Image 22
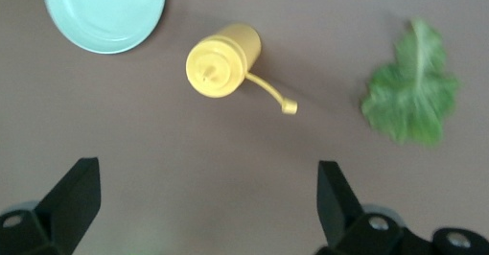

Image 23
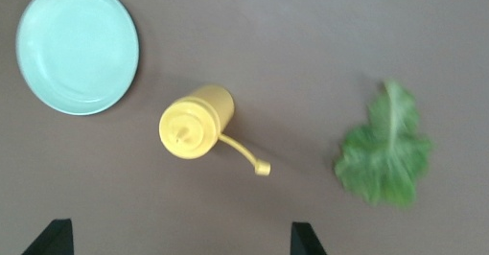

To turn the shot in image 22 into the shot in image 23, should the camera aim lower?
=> no
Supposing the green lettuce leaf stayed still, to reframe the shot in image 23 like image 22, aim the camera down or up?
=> down
